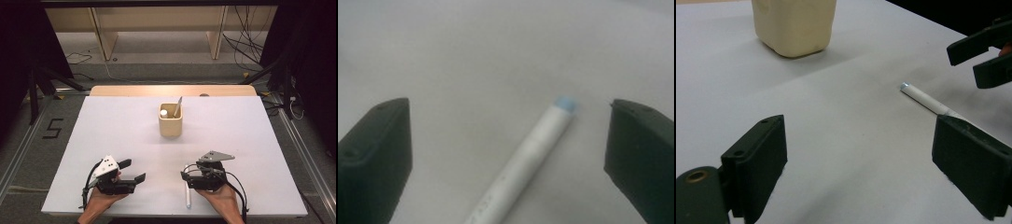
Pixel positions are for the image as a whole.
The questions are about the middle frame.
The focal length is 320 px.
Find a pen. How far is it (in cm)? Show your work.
Position in the image: (515, 177)
Edge pixels: (495, 181), (518, 197)
Span in the image = √((518 - 495)² + (197 - 181)²) = 28 px
Real span ≈ 1.2 cm
Depth = focal length × real span / span in the image = 320 × 1.2 / 28 = 13.7 cm
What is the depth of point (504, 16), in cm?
21.0
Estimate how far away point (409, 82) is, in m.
0.196
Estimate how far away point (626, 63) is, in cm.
17.3
